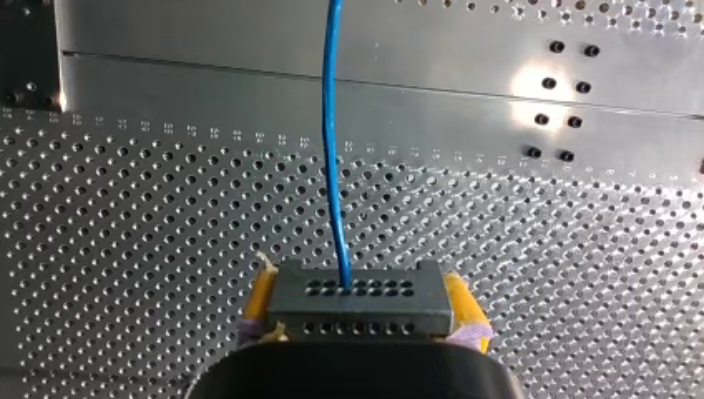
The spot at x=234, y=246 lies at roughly 48 centimetres from the camera.
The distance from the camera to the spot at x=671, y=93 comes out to 44 centimetres.
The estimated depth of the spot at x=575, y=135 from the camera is 45 centimetres.
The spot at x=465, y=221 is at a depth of 48 centimetres.
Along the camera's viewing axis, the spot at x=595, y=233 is 48 centimetres out.
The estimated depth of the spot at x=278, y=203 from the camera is 47 centimetres.
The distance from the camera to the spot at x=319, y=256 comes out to 49 centimetres.
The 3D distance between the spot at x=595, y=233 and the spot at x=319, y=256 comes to 27 centimetres.
